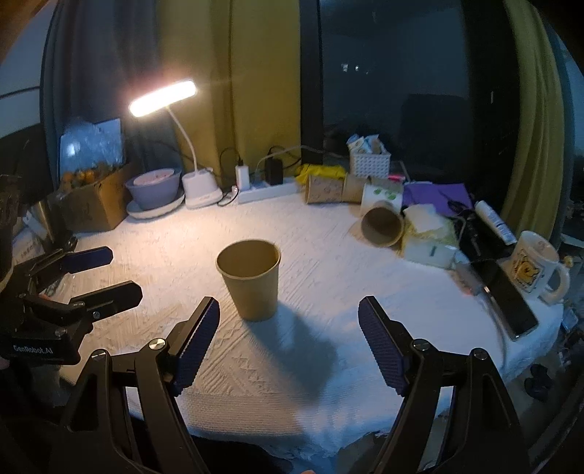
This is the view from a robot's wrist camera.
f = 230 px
> Find the depth of the spot at pixel 404,191.
about 48.6 centimetres
> What distance separates the spot at pixel 293,413 from the camera?
about 15.6 centimetres
> the depth at the spot at pixel 199,221?
about 47.4 centimetres
> What distance is the spot at pixel 118,261 from the camera at?
about 34.1 centimetres
> So how far away from us is the spot at pixel 115,204 in this picture?
about 45.0 centimetres
> Where along the depth axis is the spot at pixel 277,175, counting from the camera?
about 56.9 centimetres
> Tell me how far into the scene the spot at pixel 288,116 sits, measured from the camera.
about 52.4 centimetres
> how far between the spot at pixel 293,413 and the spot at pixel 199,221
about 42.5 centimetres
